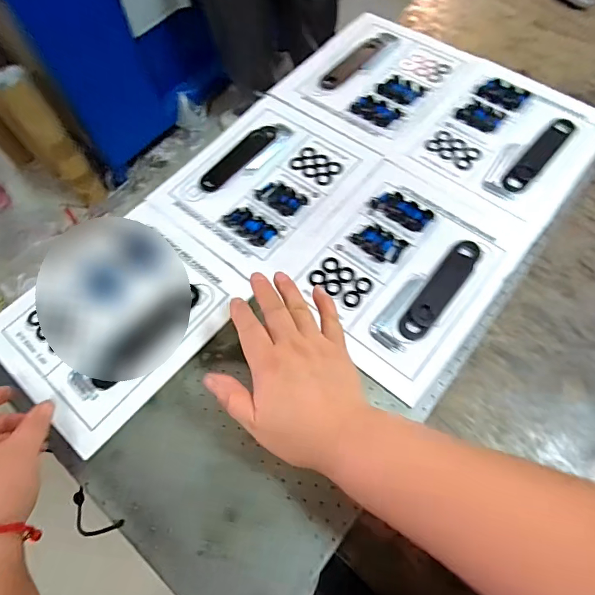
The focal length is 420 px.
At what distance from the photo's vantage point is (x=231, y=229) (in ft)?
1.568

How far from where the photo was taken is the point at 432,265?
443 millimetres

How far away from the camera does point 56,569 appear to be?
33.82 inches

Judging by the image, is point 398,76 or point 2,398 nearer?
point 2,398

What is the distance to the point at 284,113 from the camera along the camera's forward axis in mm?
553

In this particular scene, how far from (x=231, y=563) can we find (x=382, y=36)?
0.675m

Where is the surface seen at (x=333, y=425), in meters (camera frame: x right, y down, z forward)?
(0.024, 0.084, 0.276)

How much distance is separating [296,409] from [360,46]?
548mm

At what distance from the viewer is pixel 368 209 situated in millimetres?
479

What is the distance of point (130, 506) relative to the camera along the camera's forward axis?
36.4cm

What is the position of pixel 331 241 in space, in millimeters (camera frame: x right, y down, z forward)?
(37, -61, 465)

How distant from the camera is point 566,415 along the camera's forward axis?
0.382 m

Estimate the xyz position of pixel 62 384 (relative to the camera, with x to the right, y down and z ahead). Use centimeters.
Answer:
(-22.7, 8.4, 40.9)

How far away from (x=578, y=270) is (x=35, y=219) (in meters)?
1.589

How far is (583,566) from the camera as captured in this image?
8.37 inches

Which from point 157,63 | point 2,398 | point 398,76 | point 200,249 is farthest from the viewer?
point 157,63

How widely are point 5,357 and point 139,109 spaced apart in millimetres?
1189

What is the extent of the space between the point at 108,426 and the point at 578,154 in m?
0.591

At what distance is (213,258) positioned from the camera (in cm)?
46.5

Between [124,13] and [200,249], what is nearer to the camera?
[200,249]

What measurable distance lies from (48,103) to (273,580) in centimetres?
132.5

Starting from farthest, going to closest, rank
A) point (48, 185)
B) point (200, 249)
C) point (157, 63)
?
point (48, 185)
point (157, 63)
point (200, 249)

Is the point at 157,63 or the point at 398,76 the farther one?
the point at 157,63
